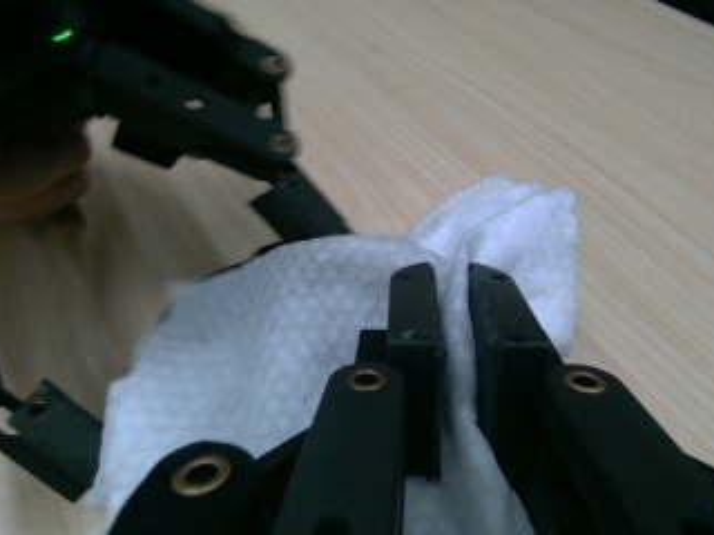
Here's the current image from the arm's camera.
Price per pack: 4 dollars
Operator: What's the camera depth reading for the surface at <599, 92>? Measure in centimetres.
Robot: ~27.0 centimetres
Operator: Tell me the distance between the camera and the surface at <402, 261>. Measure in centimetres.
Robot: ~9.4 centimetres
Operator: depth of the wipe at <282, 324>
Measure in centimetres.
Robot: ~8.8 centimetres
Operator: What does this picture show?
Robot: A black gripper pinches a white textured cloth over a light wood-grain surface, with another black gripper at the left.
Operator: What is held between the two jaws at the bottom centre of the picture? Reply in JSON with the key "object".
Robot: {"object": "white cloth"}
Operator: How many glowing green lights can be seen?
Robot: There is one glowing green light.
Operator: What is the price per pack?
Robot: 4 dollars
